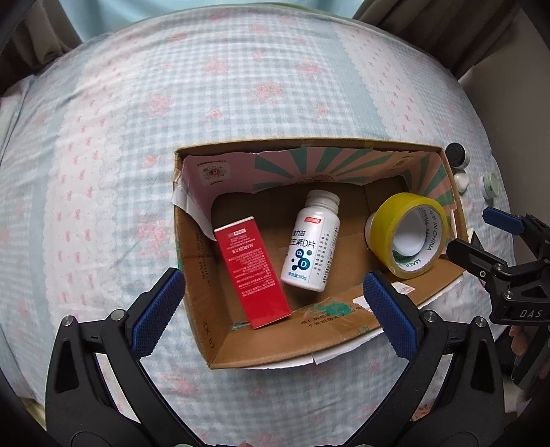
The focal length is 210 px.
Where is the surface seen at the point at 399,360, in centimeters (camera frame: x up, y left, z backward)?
(-23.8, -20.1, -23.4)

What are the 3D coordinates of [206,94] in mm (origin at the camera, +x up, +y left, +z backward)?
(187, 108, -281)

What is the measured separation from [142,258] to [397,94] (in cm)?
56.6

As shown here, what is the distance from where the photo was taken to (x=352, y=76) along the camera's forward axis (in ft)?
1.15

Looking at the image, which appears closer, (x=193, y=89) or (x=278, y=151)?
(x=278, y=151)

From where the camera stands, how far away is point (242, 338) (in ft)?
0.56

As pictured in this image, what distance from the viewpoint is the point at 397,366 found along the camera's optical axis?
231mm

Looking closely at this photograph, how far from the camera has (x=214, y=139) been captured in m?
0.27

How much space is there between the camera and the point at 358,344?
139mm

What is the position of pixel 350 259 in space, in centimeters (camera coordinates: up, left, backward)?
(-6.1, -9.8, -25.7)

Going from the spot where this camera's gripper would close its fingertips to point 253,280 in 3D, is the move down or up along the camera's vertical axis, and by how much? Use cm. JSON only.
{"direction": "down", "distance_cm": 3.0}

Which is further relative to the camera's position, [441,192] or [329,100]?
[329,100]

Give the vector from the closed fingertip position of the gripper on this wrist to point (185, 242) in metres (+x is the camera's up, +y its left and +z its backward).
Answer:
(0.012, 0.068, -0.019)

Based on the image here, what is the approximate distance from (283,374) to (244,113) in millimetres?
362

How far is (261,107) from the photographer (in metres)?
0.29

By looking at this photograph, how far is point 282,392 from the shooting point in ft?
0.66

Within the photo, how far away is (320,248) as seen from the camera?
0.21 metres

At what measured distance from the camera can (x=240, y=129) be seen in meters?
0.28

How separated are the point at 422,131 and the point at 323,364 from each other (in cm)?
47.4

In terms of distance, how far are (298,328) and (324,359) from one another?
4.4cm

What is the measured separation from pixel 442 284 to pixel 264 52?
0.47 m

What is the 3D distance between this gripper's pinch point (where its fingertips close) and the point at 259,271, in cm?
7.4

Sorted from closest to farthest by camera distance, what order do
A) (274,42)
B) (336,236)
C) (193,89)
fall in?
(336,236)
(193,89)
(274,42)

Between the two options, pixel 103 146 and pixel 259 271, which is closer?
pixel 259 271

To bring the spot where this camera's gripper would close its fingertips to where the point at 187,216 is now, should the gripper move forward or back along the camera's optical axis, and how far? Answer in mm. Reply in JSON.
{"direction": "forward", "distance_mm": 31}

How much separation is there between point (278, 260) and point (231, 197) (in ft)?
0.30

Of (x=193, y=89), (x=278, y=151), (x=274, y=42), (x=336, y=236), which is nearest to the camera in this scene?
(x=278, y=151)
